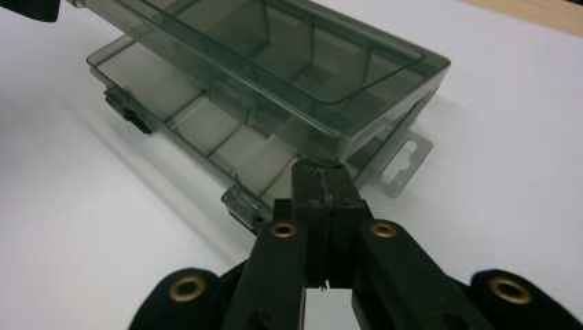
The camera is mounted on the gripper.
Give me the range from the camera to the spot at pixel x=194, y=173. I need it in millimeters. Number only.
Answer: 198
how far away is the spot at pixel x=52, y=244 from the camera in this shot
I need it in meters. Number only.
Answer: 0.18
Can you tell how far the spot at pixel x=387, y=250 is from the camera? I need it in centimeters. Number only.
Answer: 6
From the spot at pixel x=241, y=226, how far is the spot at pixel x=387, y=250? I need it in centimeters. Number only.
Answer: 13
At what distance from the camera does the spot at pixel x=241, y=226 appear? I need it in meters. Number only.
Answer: 0.18
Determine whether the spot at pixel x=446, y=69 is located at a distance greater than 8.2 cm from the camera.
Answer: yes
